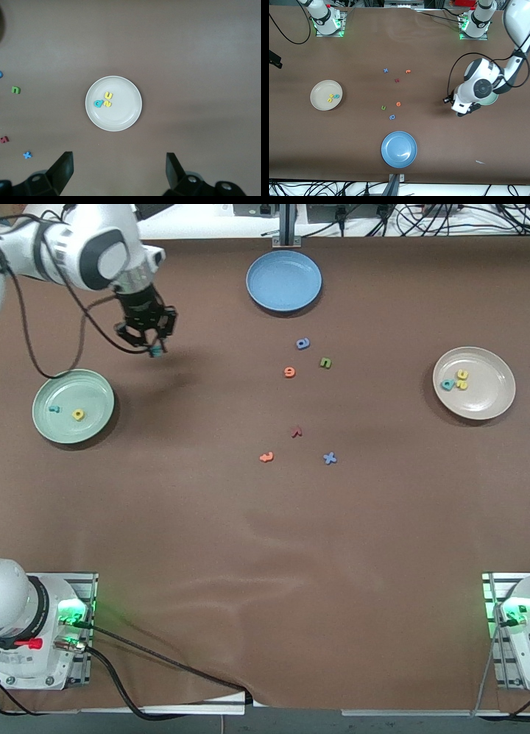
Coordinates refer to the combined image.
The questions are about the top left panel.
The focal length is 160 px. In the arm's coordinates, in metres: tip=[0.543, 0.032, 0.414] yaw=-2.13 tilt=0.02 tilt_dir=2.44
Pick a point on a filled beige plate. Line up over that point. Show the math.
Filled beige plate: pixel (122, 120)
Spot straight below the gripper: (127, 99)
Gap right in the picture ~ -0.020 m
Gap up in the picture ~ -0.076 m
Picture right, in the arm's axes = (cos(yaw), sin(yaw)) = (cos(-2.13), sin(-2.13)) = (-0.531, -0.848)
Picture up, in the arm's axes = (-sin(yaw), cos(yaw)) = (0.848, -0.531)
Move = gap right * picture right + gap up * picture up = -0.020 * (-0.531, -0.848) + (-0.076) * (0.848, -0.531) = (-0.054, 0.057) m
Target = tip + move = (0.543, 0.032) + (-0.054, 0.057) = (0.489, 0.089) m
Length of the move = sqrt((-0.054)**2 + 0.057**2) = 0.079 m
Lined up before the move (within 0.02 m)? 0.079 >= 0.02, so no
